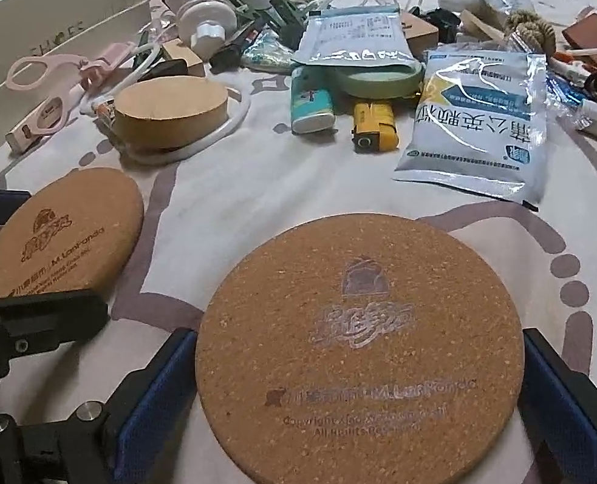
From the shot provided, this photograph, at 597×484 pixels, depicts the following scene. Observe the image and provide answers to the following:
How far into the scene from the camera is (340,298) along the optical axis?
110 millimetres

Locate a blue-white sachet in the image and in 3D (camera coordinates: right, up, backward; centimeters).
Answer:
[481, 124], at (8.2, 5.4, -15.1)

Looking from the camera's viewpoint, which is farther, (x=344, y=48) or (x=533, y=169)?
(x=344, y=48)

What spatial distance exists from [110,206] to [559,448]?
181 mm

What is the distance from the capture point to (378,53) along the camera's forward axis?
18.3 centimetres

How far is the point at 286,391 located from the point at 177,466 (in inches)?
1.63

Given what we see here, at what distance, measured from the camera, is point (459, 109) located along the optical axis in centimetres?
15.8

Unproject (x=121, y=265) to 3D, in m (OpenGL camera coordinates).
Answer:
(-0.071, -0.010, -0.138)

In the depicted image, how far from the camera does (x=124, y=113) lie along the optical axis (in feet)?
0.57

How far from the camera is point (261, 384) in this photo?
0.10 metres

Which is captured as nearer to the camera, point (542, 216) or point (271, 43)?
point (542, 216)

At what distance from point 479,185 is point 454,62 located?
0.246 feet

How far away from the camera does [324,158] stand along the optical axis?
0.555 ft

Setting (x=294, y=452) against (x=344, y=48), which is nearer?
(x=294, y=452)

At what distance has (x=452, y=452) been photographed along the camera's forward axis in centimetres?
7.5

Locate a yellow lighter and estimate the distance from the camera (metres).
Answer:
[374,124], 0.170 metres

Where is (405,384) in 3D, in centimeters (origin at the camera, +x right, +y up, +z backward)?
(2.6, -3.7, -8.9)

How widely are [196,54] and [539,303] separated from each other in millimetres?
287

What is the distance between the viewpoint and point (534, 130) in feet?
0.47
